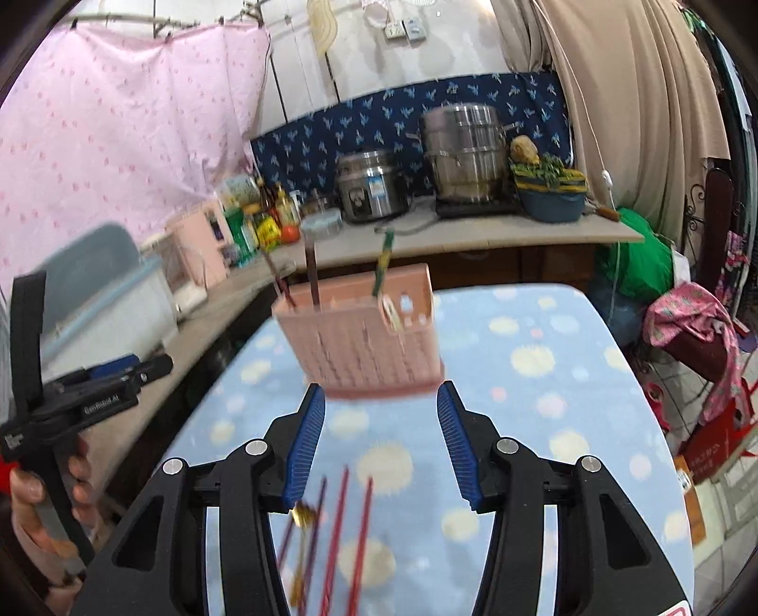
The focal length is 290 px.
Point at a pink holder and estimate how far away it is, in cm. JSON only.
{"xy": [346, 345], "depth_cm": 33.8}
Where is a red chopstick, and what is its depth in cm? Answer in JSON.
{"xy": [346, 473], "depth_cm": 29.1}
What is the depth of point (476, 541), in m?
0.194
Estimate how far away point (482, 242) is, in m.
0.697
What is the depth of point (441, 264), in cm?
83.4
